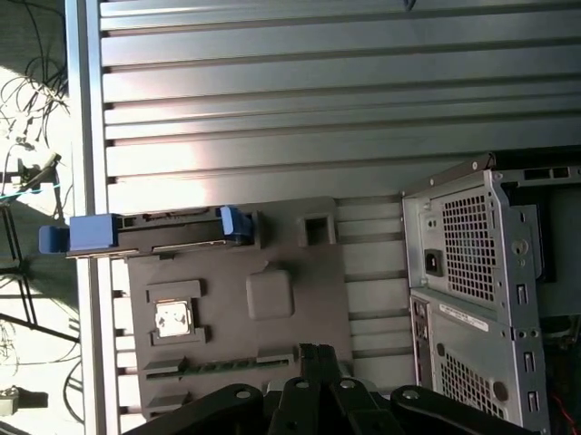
gripper opening for the small square silver processor chip near [172, 314] (centimeters): 3.5
the small square silver processor chip near [172, 314] z-depth (centimeters): 35.1
